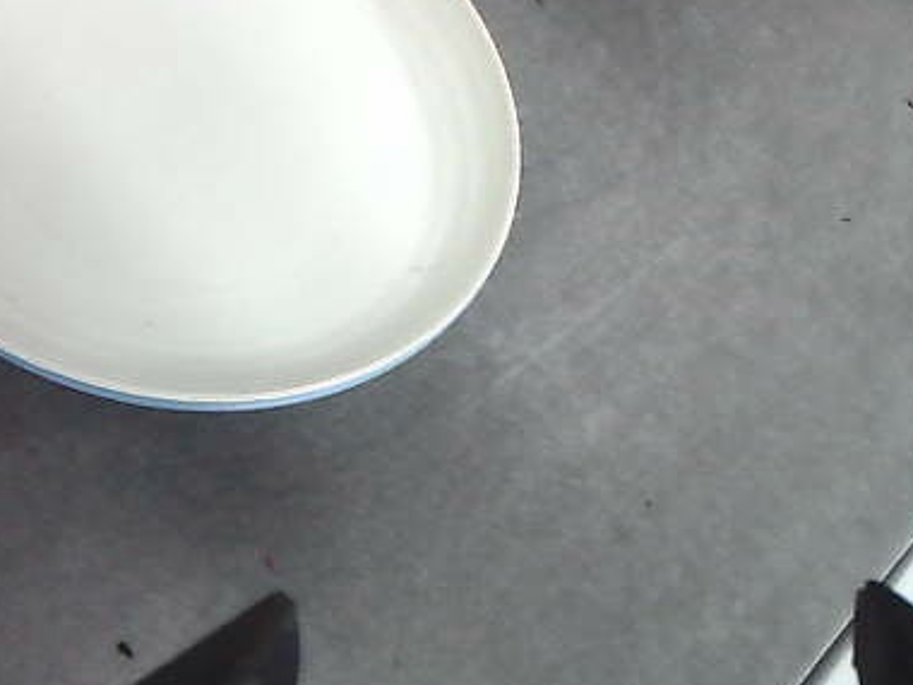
Prompt: Find the gripper-frame vertical offset from the pointing axis to the white plate at pixel <147, 97>.
Response: 27 millimetres up

Prompt: what depth is the white plate at pixel <147, 97> at
Response: around 342 millimetres

Prompt: Does the white plate at pixel <147, 97> lie on the left-hand or right-hand side of the gripper?
Response: left

